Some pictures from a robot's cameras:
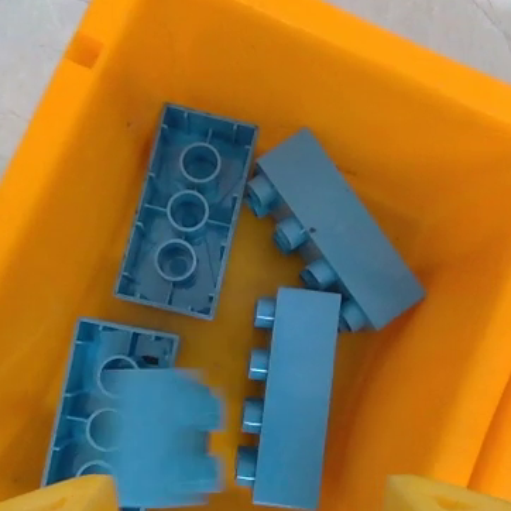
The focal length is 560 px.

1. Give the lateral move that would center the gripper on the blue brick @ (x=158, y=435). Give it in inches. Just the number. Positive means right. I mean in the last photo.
-1.0
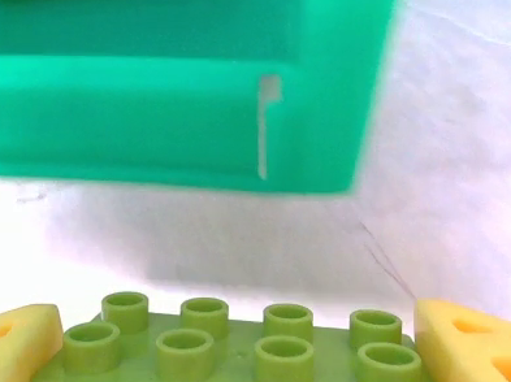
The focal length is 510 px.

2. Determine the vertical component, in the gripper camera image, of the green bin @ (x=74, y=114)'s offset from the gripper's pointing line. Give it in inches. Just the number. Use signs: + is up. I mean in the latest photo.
+1.6
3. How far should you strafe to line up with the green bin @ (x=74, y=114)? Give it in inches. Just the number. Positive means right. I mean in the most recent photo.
-1.0
